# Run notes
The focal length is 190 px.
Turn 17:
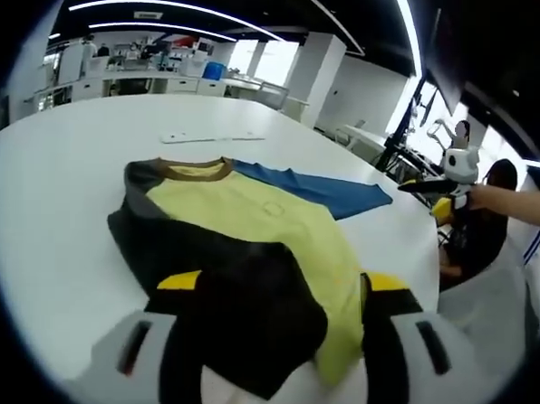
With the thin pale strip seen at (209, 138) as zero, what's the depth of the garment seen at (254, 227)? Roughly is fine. -20 cm.
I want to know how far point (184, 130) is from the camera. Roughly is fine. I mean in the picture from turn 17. 42 cm.
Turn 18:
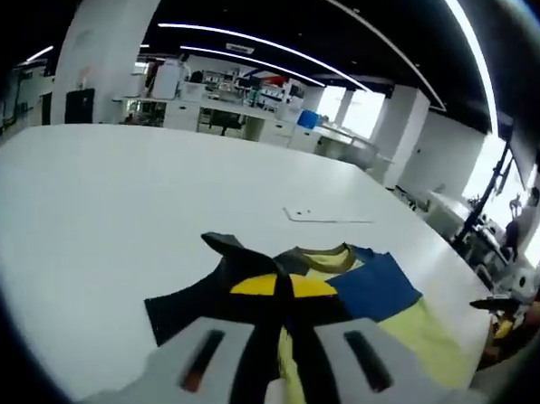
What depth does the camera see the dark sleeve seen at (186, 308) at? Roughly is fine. 19 cm.
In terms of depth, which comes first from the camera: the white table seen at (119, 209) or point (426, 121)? The white table seen at (119, 209).
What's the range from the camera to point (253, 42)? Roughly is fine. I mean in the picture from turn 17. 518 cm.
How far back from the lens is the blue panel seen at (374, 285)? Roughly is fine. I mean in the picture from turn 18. 29 cm.
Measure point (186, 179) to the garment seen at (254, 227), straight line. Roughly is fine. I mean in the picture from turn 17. 13 cm.
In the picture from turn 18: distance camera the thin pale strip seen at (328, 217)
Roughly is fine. 47 cm.
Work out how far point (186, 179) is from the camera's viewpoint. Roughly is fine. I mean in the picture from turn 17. 27 cm.
